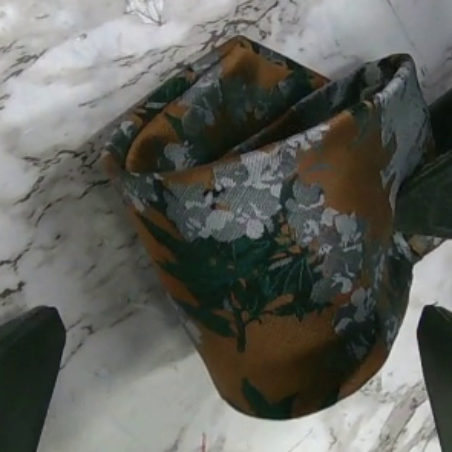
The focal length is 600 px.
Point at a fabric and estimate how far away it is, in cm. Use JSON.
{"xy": [259, 169], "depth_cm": 12.8}
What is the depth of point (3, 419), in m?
0.116
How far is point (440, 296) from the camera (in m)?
0.267
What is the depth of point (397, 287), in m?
0.166
